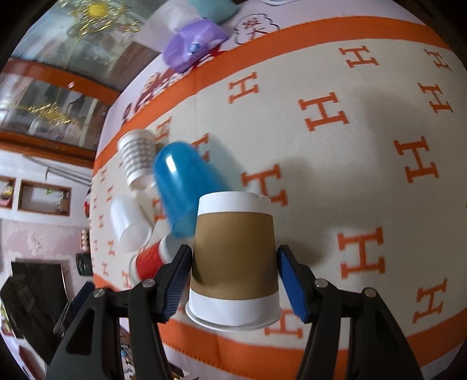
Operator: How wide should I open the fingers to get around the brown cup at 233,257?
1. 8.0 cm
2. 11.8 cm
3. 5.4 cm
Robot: 3. 5.4 cm
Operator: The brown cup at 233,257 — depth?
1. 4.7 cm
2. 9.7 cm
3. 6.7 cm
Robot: 2. 9.7 cm
